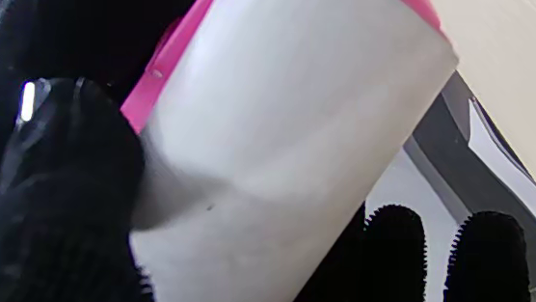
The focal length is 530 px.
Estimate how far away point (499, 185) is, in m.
0.671
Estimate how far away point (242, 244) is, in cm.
9.9
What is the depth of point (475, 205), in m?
0.657
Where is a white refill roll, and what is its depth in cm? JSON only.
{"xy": [315, 66], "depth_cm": 9.0}
